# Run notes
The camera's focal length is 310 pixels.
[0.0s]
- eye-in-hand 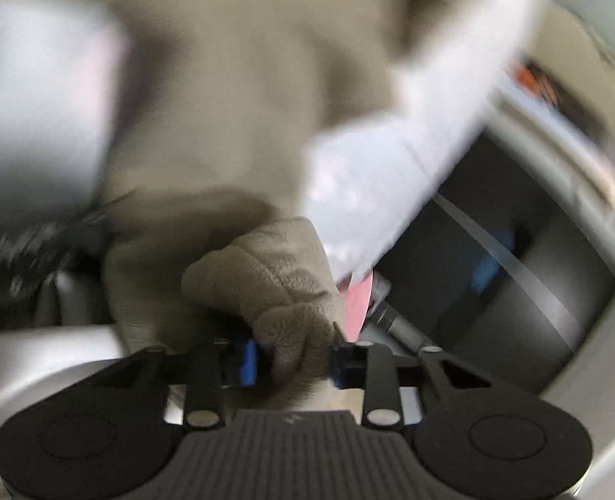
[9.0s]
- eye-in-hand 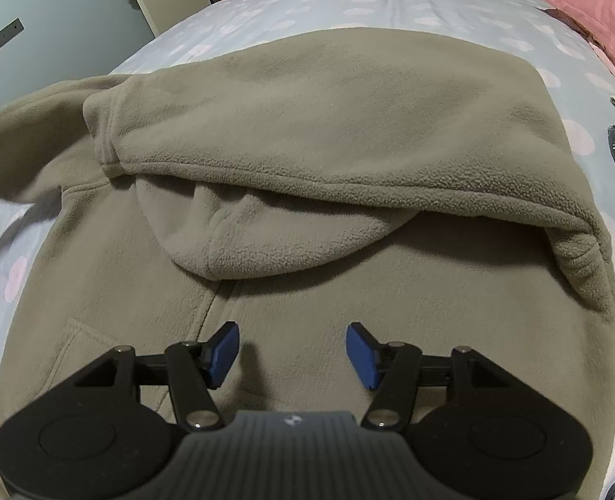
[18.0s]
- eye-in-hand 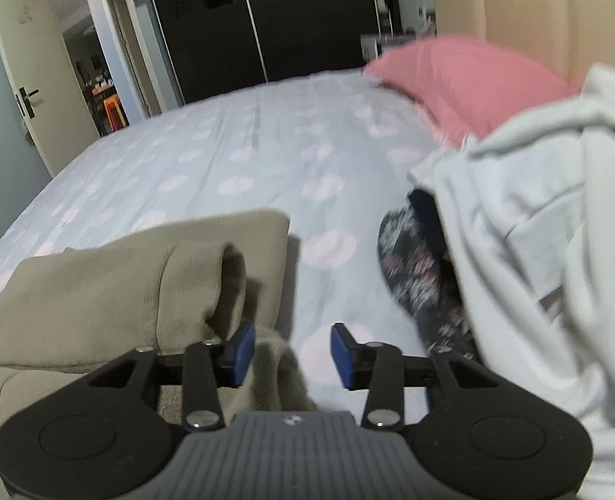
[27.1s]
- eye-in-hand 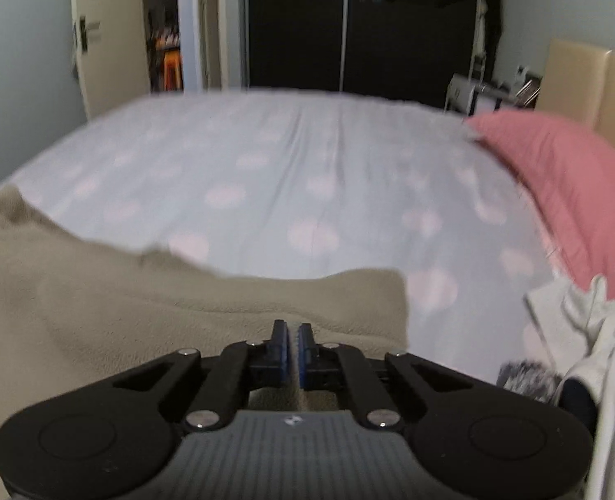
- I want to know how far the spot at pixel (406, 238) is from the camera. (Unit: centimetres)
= 44.2
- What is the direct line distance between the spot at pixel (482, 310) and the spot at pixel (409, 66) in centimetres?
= 195.7
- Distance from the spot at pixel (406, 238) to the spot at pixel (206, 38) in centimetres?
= 361.2
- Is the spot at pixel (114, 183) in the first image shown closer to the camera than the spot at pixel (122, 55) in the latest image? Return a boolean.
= true
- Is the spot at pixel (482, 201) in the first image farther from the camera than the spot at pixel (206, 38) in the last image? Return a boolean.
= false
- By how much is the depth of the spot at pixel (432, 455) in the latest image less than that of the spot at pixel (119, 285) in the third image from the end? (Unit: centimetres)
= 17.1
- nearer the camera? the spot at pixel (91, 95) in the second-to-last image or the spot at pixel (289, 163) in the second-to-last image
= spot at pixel (289, 163) in the second-to-last image
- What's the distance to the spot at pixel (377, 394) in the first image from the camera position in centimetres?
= 6.7
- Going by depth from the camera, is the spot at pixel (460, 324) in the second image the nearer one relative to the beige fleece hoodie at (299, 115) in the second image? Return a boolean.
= true
